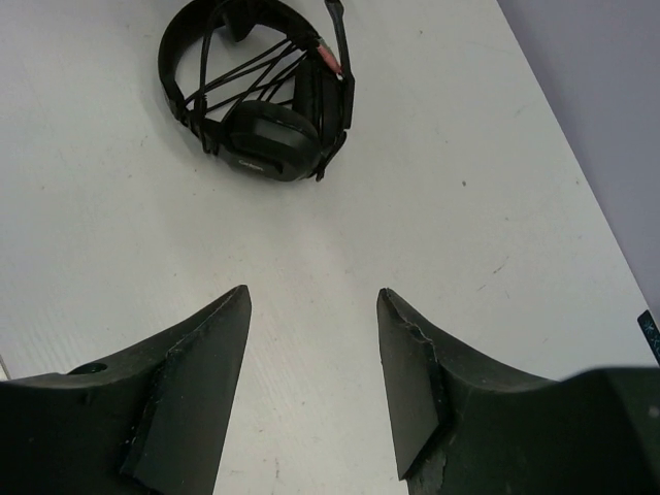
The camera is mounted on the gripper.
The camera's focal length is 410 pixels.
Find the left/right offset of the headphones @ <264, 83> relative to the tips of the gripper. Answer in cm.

left 6.5

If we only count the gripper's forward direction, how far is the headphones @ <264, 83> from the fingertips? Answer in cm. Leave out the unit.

32.1

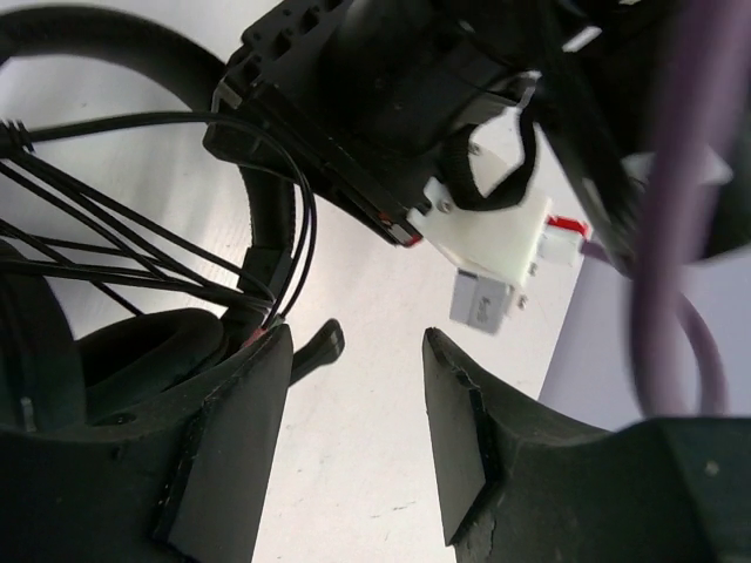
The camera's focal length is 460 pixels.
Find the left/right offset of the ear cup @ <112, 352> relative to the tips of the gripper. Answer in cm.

left 9.7

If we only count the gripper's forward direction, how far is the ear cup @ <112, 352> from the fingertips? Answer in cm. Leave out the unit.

1.1

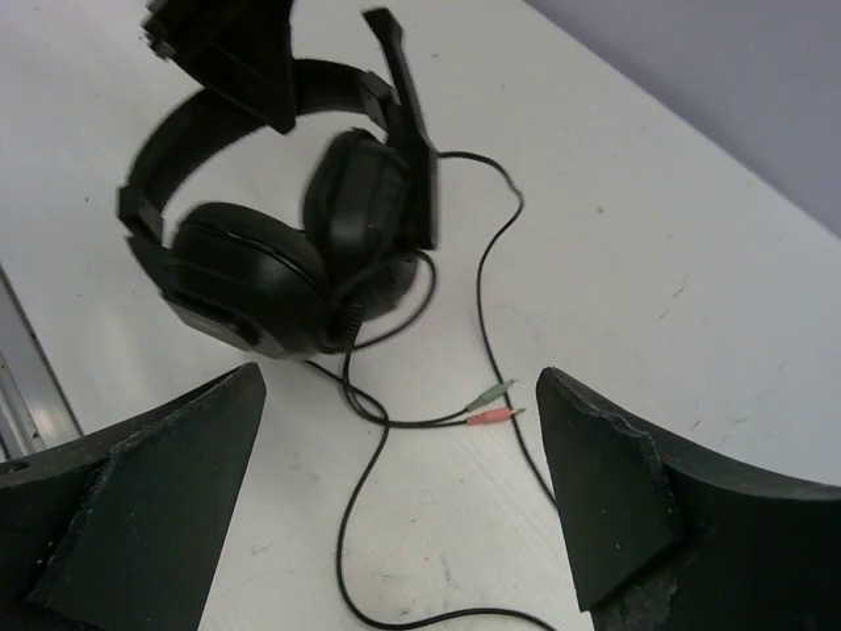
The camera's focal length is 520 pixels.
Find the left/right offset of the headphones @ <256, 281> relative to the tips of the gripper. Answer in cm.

left 6.4

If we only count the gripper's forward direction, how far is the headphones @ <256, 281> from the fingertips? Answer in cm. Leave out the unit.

7.0

